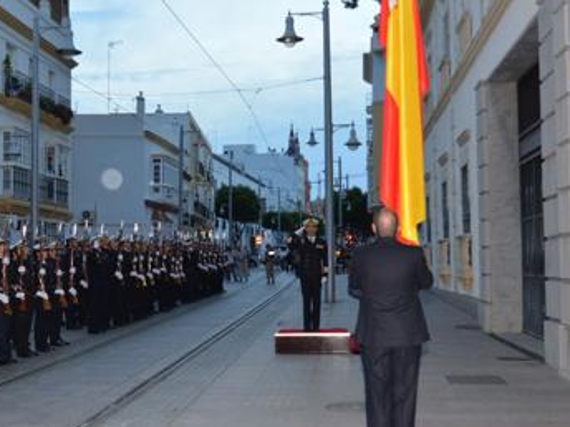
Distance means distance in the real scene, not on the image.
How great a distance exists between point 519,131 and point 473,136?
3285mm

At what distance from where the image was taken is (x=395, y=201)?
9380 millimetres

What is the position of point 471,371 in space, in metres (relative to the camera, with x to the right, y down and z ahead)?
(2.37, 2.03, 13.71)

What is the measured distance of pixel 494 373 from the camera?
13491 mm

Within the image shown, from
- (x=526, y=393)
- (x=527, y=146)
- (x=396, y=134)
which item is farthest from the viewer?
(x=527, y=146)

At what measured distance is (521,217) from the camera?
1810 cm

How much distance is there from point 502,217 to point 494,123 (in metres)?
1.63

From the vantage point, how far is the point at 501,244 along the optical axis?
719 inches

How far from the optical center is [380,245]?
7696mm

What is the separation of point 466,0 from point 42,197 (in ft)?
75.1

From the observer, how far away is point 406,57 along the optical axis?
32.5 ft

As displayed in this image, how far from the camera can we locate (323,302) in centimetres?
3157

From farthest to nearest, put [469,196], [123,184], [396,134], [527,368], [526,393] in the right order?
[123,184] → [469,196] → [527,368] → [526,393] → [396,134]

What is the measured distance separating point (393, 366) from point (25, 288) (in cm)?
1008

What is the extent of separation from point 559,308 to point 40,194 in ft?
100

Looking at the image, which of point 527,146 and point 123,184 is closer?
point 527,146

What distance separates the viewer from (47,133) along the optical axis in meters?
42.4

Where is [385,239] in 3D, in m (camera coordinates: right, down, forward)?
(0.73, 0.19, 7.75)

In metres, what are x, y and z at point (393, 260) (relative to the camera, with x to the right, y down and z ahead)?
(0.77, 0.34, 7.59)

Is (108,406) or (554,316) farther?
(554,316)

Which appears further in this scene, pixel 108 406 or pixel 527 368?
pixel 527 368

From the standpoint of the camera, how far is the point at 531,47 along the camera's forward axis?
626 inches

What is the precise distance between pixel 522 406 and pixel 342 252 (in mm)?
50963
